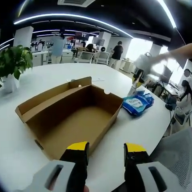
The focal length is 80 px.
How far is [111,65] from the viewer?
10.840ft

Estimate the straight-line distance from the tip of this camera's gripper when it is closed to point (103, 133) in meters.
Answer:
0.11

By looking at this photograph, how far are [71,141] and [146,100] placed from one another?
45.6cm

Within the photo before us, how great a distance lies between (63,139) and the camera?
0.22 metres

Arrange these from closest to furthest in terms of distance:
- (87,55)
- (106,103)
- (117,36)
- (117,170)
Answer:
(117,170), (106,103), (87,55), (117,36)

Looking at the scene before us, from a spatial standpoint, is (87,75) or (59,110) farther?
(87,75)

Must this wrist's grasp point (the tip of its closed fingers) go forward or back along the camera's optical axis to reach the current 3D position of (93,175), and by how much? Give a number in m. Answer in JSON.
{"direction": "forward", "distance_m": 0.025}

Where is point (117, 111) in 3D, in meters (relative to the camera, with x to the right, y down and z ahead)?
(0.077, 0.054, 0.287)

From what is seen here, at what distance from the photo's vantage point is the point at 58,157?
165 mm

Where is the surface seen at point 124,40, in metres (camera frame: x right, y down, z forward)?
(1.689, -3.634, 4.296)

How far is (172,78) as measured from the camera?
257.2 centimetres

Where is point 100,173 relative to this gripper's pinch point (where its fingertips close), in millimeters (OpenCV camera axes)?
(-9, 136, 31)

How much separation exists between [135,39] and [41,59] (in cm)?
491.1

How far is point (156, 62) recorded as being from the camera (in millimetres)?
318

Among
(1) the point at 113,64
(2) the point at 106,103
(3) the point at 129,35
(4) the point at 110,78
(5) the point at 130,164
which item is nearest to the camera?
(5) the point at 130,164

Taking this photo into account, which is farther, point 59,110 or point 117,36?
point 117,36

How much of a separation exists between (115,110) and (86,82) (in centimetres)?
18.0

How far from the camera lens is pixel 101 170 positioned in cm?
15.8

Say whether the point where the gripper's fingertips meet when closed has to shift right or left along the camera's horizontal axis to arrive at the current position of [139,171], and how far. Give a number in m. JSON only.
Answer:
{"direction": "right", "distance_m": 0.019}

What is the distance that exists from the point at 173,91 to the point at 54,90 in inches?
50.70

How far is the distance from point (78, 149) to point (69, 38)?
261.28 inches

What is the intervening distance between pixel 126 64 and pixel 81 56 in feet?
9.42

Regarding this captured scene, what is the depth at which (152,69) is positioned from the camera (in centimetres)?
34.8

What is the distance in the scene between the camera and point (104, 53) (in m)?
2.89

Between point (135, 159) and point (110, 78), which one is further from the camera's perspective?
point (110, 78)

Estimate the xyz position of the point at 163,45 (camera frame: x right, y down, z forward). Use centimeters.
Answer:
(326.6, -276.1, 267.4)

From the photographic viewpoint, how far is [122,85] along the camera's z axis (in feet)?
2.19
